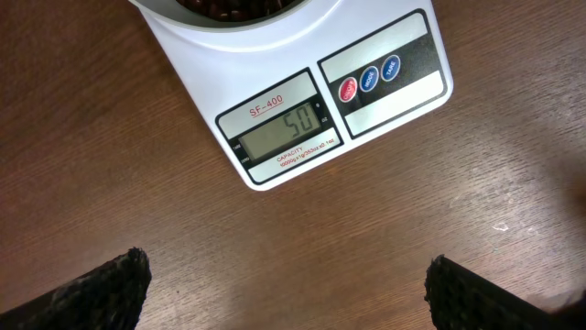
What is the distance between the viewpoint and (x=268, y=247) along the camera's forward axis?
0.789 feet

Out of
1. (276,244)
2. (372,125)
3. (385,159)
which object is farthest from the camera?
(276,244)

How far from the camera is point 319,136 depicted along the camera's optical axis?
0.198 meters

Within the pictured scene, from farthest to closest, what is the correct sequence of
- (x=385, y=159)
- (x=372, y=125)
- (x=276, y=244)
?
1. (x=276, y=244)
2. (x=385, y=159)
3. (x=372, y=125)

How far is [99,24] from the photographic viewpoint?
0.647 feet

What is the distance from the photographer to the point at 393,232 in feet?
0.772

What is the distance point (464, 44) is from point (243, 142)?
6.36 inches

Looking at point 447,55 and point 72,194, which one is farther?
point 72,194

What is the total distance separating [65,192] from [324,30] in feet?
0.747

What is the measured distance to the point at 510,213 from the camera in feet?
0.753

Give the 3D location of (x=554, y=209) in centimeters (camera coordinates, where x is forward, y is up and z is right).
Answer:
(22.8, -3.4, 20.2)

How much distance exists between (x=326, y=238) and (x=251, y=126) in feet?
0.358

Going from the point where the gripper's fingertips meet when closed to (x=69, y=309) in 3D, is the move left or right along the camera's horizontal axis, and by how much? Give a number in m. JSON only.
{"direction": "left", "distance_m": 0.049}

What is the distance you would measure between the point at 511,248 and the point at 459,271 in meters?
0.205

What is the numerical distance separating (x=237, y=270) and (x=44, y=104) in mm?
190

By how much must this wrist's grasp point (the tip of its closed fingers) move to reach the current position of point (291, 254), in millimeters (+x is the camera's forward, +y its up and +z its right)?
(147, -38, -1)

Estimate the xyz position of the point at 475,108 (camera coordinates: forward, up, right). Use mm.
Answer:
(208, 40, 128)

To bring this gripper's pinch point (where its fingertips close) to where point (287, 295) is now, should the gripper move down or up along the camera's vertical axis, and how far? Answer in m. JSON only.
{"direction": "down", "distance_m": 0.077}

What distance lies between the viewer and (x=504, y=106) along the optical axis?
8.17 inches

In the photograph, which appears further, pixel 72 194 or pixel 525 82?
pixel 72 194

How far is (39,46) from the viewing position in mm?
202

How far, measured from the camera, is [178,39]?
0.577 ft

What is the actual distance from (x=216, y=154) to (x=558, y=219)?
26.9 centimetres

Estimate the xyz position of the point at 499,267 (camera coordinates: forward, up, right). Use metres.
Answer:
(0.243, -0.083, 0.170)

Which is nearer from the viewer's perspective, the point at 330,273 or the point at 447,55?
the point at 447,55

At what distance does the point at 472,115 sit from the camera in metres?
0.209

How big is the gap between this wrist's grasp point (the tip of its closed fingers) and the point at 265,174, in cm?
11.6
